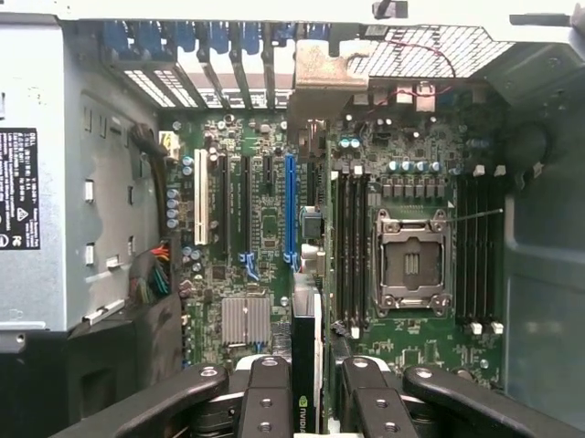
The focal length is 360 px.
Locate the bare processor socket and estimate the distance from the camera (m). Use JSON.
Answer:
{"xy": [410, 260], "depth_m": 0.342}

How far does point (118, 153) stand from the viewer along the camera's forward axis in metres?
0.255

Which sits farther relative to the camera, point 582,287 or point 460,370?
point 460,370

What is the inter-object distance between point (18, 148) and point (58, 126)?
0.075 feet

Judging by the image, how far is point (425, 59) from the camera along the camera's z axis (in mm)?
266

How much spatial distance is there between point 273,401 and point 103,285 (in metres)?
0.189

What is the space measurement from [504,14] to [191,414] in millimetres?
253

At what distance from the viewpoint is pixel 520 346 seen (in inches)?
12.75

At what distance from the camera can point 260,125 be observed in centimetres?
33.6

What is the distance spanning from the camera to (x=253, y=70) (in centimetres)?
24.5

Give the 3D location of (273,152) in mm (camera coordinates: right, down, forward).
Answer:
(-17, -66, 337)

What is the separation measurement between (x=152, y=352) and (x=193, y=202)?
14.0cm

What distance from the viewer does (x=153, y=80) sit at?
0.845ft

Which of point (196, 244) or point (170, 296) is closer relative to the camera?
point (170, 296)

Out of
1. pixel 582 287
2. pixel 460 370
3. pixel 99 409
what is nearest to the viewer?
pixel 99 409

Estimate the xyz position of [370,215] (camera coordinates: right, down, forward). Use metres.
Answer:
(0.075, -0.007, 0.341)

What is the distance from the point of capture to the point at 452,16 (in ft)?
0.620

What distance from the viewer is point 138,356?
0.748 ft

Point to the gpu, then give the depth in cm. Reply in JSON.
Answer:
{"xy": [306, 350], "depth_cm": 11.9}
